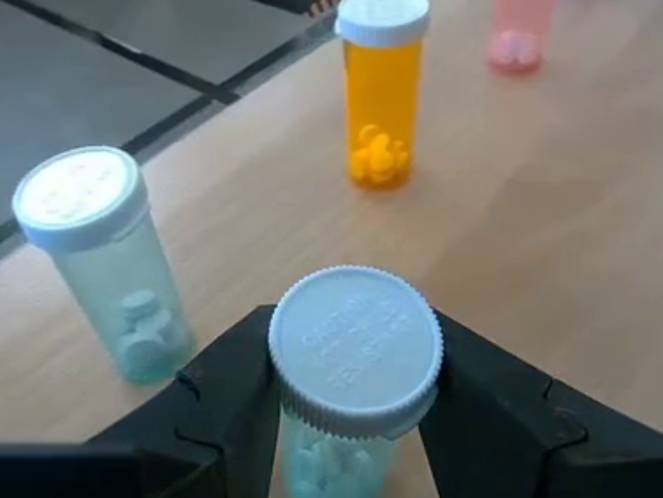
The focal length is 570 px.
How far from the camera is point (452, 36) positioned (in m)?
0.270

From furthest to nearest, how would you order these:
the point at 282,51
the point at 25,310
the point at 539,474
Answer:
the point at 282,51 > the point at 25,310 > the point at 539,474

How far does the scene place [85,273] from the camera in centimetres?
12.2

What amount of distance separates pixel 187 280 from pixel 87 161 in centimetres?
6.3

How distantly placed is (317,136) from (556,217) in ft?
0.304

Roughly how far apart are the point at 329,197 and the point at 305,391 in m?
0.123

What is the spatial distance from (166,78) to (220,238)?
214.1cm

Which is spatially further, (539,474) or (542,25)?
(542,25)

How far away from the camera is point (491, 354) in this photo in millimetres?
85

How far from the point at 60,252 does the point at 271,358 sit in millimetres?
59

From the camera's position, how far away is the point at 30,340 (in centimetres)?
16.4

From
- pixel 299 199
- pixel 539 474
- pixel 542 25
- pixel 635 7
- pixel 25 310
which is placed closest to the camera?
pixel 539 474

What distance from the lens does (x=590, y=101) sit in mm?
230

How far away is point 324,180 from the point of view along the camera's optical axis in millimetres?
205

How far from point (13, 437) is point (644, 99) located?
0.248 metres

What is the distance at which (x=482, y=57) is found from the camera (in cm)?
25.6

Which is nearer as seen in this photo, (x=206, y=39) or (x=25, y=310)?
(x=25, y=310)

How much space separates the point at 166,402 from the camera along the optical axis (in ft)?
0.220

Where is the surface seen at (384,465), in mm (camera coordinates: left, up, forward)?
(-12, -49, 130)

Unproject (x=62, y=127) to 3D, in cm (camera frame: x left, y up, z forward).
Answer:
(95.3, 43.0, 195.2)

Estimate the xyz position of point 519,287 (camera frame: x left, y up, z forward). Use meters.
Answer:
(-0.055, -0.011, 0.169)

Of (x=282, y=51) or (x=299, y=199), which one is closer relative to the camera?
(x=299, y=199)

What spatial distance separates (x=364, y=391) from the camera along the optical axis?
83mm
